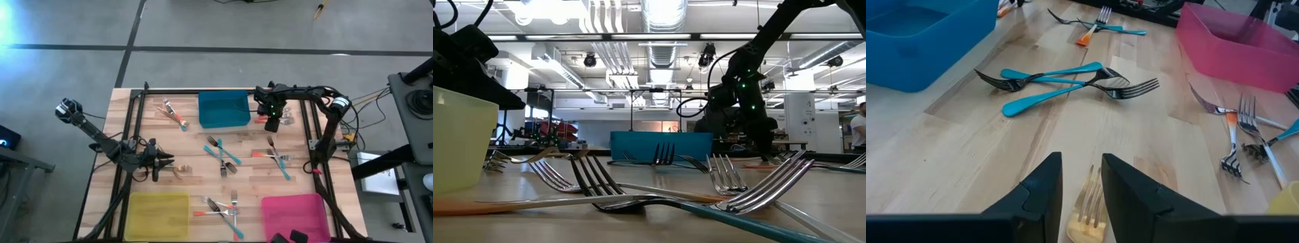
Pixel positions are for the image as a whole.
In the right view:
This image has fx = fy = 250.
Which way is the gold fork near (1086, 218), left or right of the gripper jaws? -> right
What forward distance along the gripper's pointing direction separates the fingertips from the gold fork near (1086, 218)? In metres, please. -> about 0.059 metres
